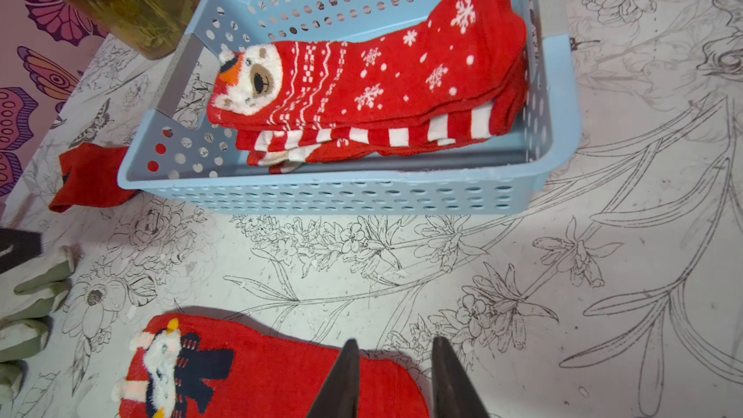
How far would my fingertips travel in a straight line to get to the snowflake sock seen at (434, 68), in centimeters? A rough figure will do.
15 centimeters
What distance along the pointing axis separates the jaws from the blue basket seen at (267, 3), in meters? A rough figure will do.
0.28 meters
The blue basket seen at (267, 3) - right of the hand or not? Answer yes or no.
no
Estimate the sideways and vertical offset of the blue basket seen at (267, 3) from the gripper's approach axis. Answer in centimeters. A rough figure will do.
left by 13 centimeters, then up by 12 centimeters
